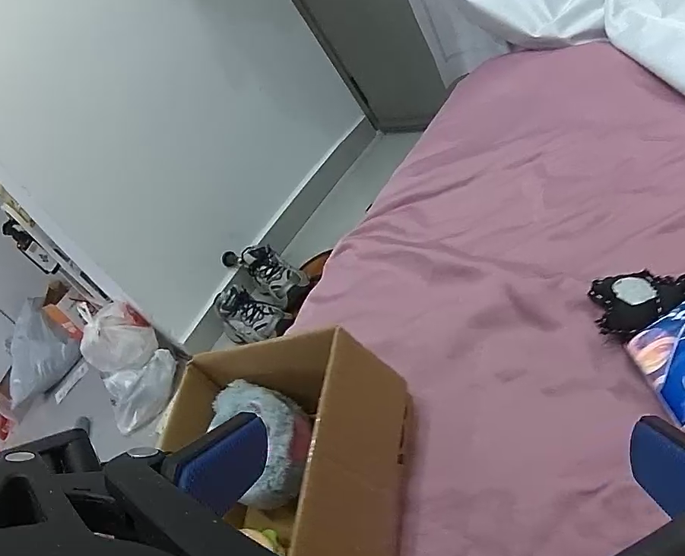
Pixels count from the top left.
range to the point at (149, 192) - 136 centimeters
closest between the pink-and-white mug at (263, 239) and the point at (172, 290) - no pink-and-white mug in view
box (x, y) - (348, 419)
